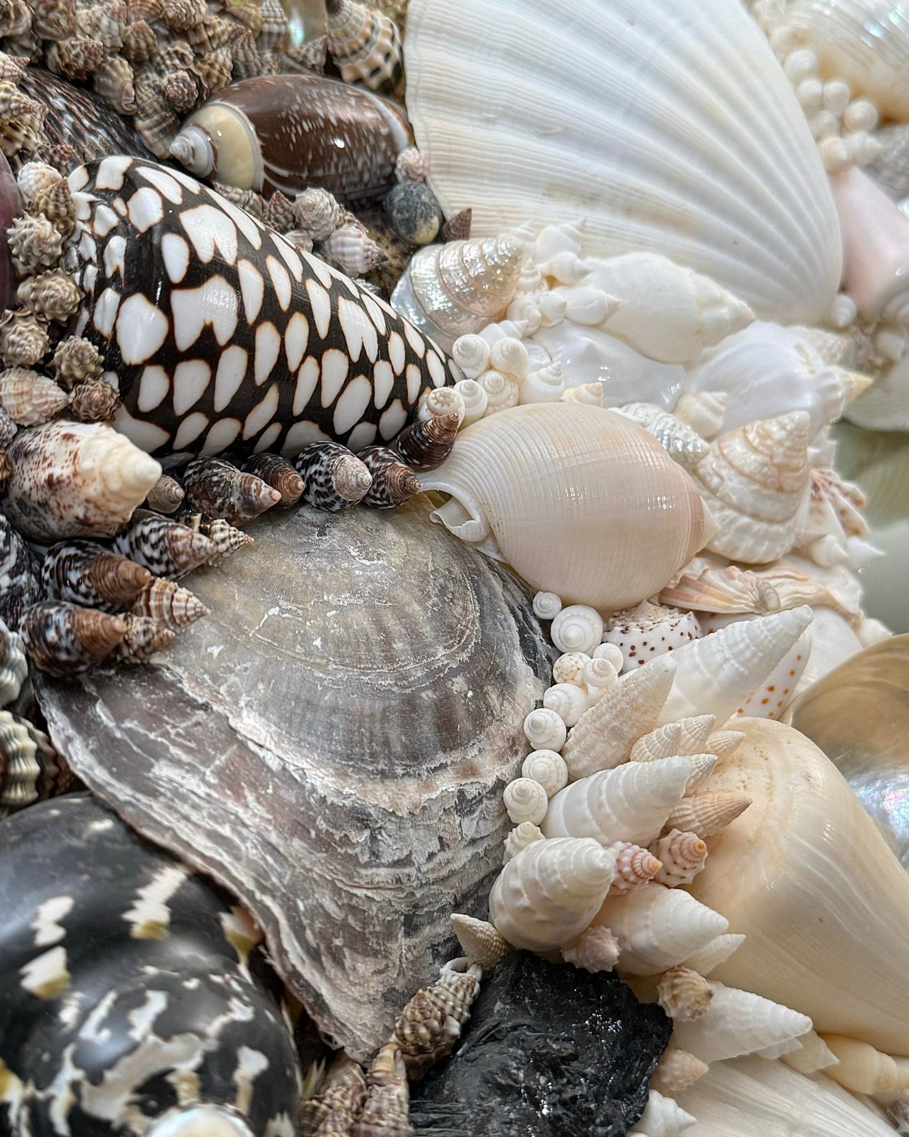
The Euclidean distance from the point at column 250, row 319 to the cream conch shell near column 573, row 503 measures 2.8 in.
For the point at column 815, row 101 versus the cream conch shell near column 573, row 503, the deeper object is the point at column 815, row 101.
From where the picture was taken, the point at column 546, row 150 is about 12.7 in away.
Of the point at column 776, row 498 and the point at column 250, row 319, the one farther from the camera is the point at column 776, row 498.
